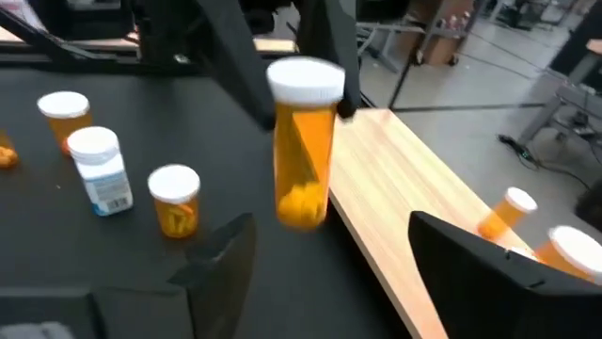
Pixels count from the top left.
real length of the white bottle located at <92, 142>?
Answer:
0.092 m
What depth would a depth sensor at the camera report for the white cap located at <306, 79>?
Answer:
0.097 m
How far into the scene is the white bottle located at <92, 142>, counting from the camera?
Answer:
0.284 m
